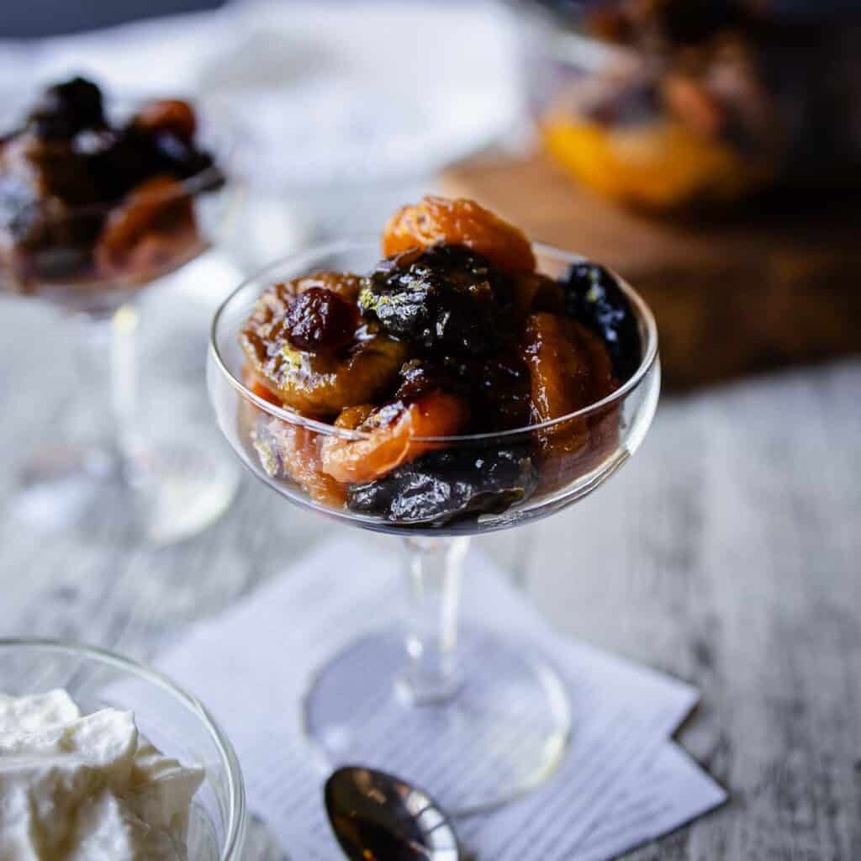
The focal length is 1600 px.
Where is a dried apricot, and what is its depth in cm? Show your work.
Pixel: (565, 393)
Edge pixels: (562, 317), (568, 478)
Apparent size = √((568 − 562)² + (478 − 317)²) = 161 px
True size ≈ 3.3 cm
Distance from the camera = focal length × true size ÷ apparent size = 1600 × 3.3 ÷ 161 = 32.8 cm
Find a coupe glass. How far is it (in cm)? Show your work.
Pixel: (431, 647)
Edge pixels: (371, 246), (478, 810)
Apparent size = √((478 − 371)² + (810 − 246)²) = 574 px
True size ≈ 14.3 cm
Distance from the camera = focal length × true size ÷ apparent size = 1600 × 14.3 ÷ 574 = 39.9 cm
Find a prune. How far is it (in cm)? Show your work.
Pixel: (449, 486)
Edge pixels: (347, 504), (536, 470)
Apparent size = √((536 − 347)² + (504 − 470)²) = 192 px
True size ≈ 3.8 cm
Distance from the camera = focal length × true size ÷ apparent size = 1600 × 3.8 ÷ 192 = 31.7 cm
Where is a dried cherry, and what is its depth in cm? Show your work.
Pixel: (320, 320)
Edge pixels: (283, 322), (358, 319)
Apparent size = √((358 − 283)² + (322 − 319)²) = 75 px
True size ≈ 1.5 cm
Distance from the camera = focal length × true size ÷ apparent size = 1600 × 1.5 ÷ 75 = 32.0 cm
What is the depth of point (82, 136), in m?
0.442
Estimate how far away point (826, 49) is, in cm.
52.0
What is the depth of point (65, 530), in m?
0.481
